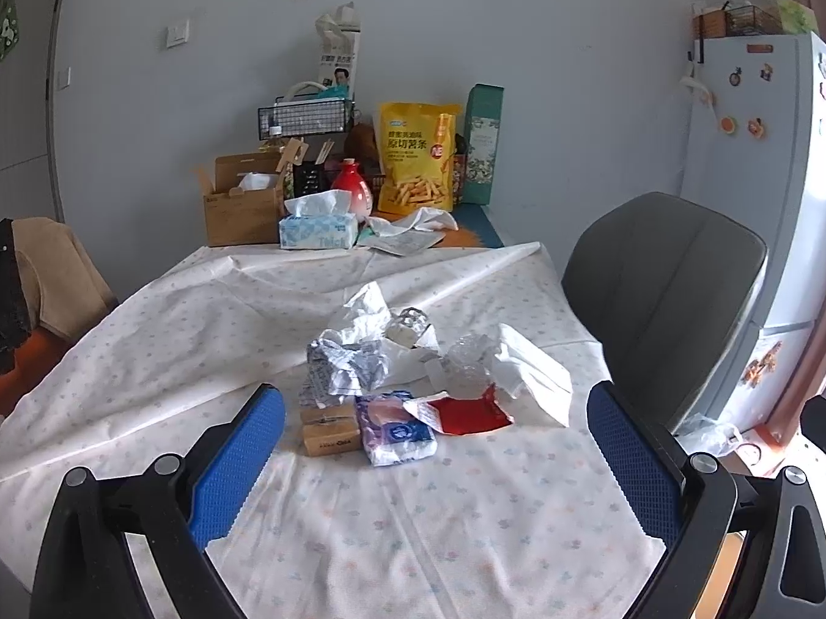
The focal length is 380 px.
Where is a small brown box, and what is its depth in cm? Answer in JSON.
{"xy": [336, 437], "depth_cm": 27.4}
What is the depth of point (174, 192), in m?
1.109
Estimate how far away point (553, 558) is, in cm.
19.8
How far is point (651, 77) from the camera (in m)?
0.974
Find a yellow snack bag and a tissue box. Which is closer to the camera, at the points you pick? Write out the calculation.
Yellow snack bag: pixel (414, 135), depth ≈ 87.5 cm
Tissue box: pixel (316, 232), depth ≈ 66.3 cm
Comparison: 66.3 < 87.5
Closer: tissue box
